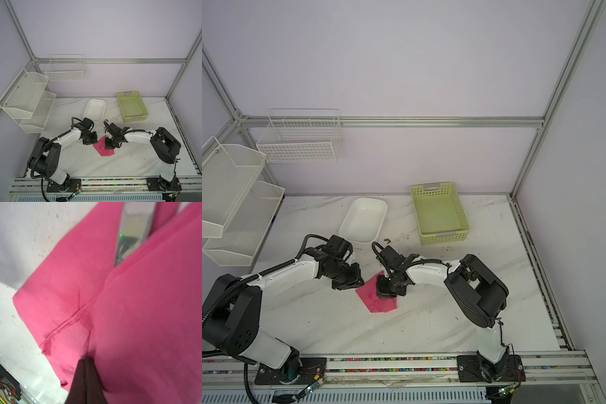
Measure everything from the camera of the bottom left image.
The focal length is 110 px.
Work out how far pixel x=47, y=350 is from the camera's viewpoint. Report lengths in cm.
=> Approximately 11.3cm.
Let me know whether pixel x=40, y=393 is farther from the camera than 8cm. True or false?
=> True
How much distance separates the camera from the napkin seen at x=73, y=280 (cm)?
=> It's 6.9cm away.
